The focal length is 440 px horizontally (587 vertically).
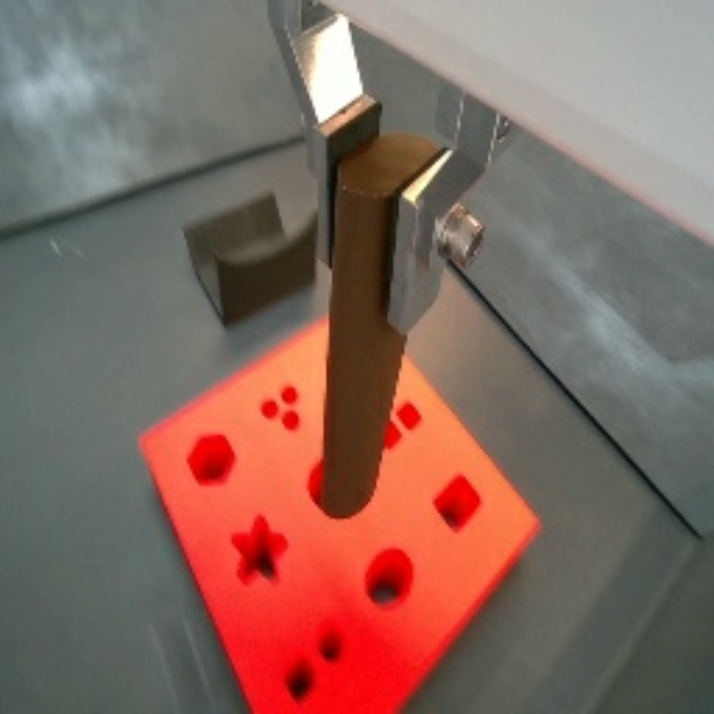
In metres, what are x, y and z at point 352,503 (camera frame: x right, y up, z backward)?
(0.002, -0.052, -0.212)

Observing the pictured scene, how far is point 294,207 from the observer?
60.4 cm

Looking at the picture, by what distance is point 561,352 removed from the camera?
1.598 ft

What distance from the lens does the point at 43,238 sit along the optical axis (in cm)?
52.2

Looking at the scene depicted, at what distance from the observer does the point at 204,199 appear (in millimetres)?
593

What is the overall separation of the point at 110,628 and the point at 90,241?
0.359 meters

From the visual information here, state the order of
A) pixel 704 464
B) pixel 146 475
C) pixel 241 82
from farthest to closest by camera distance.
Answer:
1. pixel 241 82
2. pixel 704 464
3. pixel 146 475

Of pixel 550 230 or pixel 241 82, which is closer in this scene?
pixel 550 230

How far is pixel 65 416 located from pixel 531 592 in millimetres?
434

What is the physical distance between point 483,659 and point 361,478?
21.5cm

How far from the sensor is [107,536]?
35.4 cm

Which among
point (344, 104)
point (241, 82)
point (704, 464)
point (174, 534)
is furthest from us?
point (241, 82)

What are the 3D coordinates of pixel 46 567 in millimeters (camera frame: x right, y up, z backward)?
(-236, -121, -337)

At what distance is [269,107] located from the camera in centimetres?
66.6

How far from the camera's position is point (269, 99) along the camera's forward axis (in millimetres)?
665

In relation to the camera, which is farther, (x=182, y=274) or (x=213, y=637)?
(x=182, y=274)

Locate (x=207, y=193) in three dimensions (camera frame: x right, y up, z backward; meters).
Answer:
(-0.194, 0.172, -0.599)

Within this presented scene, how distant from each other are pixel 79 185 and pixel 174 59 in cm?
18.4

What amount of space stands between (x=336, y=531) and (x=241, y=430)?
0.328 ft

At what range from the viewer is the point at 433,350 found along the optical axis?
0.495m

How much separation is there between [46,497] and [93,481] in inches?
1.43

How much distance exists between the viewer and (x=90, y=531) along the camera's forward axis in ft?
1.163

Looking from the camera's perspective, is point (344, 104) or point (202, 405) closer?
point (344, 104)
